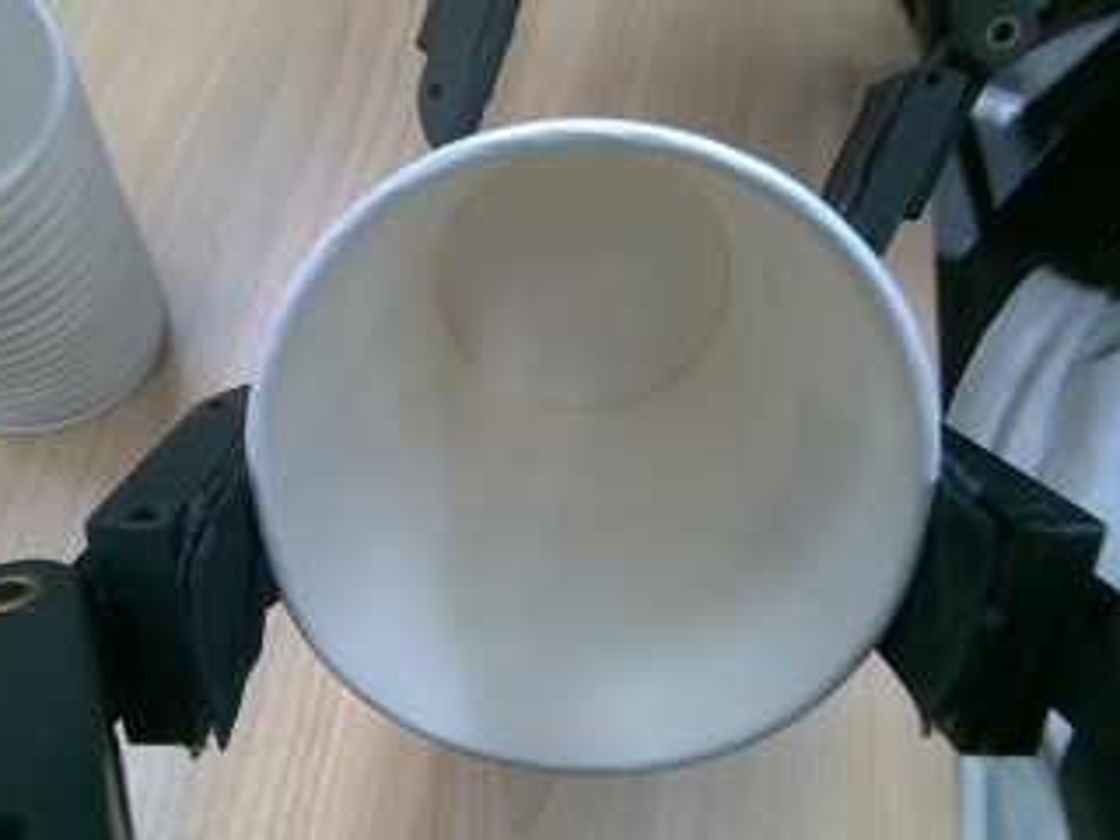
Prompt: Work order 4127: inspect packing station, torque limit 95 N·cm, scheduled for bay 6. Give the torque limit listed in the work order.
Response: 95 N·cm

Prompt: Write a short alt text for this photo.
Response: A view down into an empty white cup held between dark gripper fingers, with a ridged cup off to the left.

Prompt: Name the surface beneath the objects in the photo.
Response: A light wood-grain tabletop

Prompt: From this photo, how wide is the cup at x=586, y=439? Give it in metres.
Response: 0.070 m

Prompt: From this vantage point, how far off is the cup at x=586, y=439? Give it in metres.
Response: 0.150 m

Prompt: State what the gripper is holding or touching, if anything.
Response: The gripper is holding a white cup between its dark fingers.

